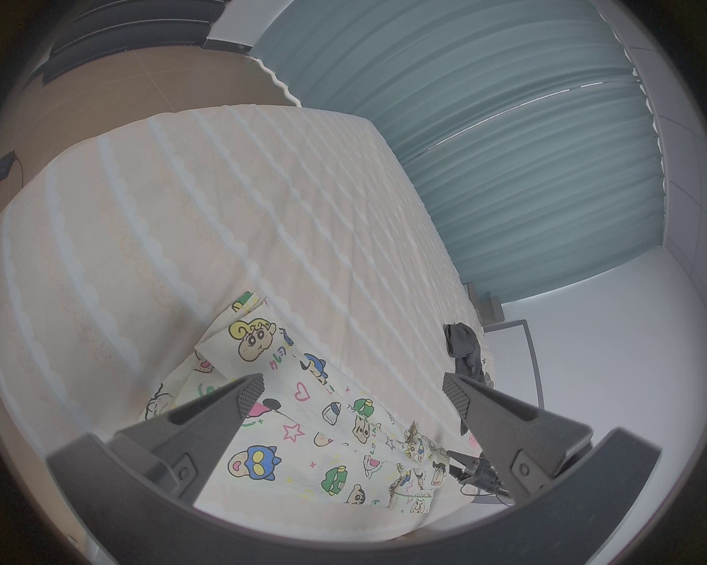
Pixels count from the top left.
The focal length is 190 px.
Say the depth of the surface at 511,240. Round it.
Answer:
~130 cm
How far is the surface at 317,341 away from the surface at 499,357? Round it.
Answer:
~180 cm
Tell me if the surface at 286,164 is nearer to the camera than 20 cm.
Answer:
nope
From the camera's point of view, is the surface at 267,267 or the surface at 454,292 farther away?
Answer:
the surface at 454,292
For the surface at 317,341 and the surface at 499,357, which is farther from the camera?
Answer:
the surface at 499,357
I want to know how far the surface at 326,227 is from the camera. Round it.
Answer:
~34 cm
